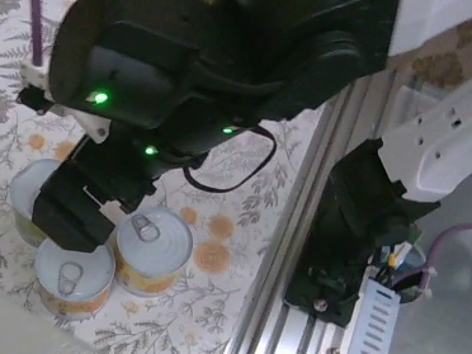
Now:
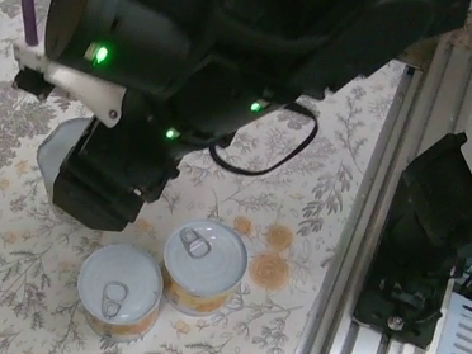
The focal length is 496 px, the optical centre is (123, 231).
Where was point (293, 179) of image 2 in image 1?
[235, 175]
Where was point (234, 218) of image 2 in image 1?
[181, 208]
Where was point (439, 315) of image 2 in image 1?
[357, 297]
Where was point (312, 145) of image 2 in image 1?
[255, 145]
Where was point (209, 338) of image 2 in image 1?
[156, 317]
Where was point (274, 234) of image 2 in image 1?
[217, 224]
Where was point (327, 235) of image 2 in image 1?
[264, 226]
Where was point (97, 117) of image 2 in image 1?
moved
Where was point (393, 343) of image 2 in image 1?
[318, 322]
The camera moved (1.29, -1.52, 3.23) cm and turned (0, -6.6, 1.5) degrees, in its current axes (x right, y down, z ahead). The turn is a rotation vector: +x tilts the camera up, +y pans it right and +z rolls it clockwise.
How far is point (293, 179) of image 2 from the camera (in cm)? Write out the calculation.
Same point in image 1: (235, 175)
Lens distortion: small
Without the rotation = (235, 175) rotated by (0, 6.6, -1.5) degrees = (295, 169)
Disparity in y = 169 - 179 = -10 px
Pixels from centre = 169 - 231 = -62 px
Depth = (focal length * move down - pixels from centre * move ahead) / disparity = (496 * (-1.52) - (-62) * 3.23) / (-10) = (-753.92 - (-200.26)) / (-10) = -553.66 / (-10) = 55.4 cm
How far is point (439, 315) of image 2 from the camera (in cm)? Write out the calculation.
Same point in image 1: (357, 297)
Lens distortion: small
Without the rotation = (357, 297) rotated by (0, 6.6, -1.5) degrees = (433, 294)
Disparity in y = 294 - 315 = -21 px
Pixels from centre = 294 - 231 = 63 px
Depth = (focal length * move down - pixels from centre * move ahead) / disparity = (496 * (-1.52) - 63 * 3.23) / (-21) = (-753.92 - 203.49) / (-21) = -957.41 / (-21) = 45.6 cm
